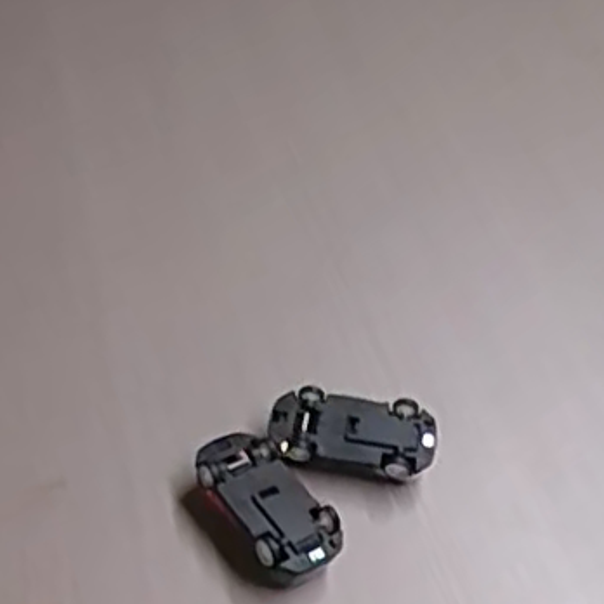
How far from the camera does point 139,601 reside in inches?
13.69

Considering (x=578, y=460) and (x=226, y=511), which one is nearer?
(x=226, y=511)

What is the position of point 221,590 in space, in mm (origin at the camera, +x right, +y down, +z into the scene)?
(-29, 103, 356)

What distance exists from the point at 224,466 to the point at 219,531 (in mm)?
25

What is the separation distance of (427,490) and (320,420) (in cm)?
5.1

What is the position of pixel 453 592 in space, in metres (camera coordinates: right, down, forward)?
(0.056, 0.108, 0.363)

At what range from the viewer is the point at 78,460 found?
390mm

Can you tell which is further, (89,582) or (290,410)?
(290,410)

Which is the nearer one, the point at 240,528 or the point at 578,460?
the point at 240,528

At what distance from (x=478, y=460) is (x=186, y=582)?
13.0 centimetres

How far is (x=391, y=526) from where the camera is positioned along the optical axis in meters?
0.38

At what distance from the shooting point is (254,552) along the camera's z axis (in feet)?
1.14

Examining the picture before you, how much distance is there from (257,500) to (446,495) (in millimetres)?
80

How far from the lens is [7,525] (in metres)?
0.37

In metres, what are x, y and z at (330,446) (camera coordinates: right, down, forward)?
(0.011, 0.057, 0.386)

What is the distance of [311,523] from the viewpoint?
1.178 feet

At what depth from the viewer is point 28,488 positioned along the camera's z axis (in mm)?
381

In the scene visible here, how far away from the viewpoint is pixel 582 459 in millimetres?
417

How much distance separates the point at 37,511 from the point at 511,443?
0.19m

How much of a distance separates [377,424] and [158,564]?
0.325ft

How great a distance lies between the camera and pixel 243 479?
36.8cm
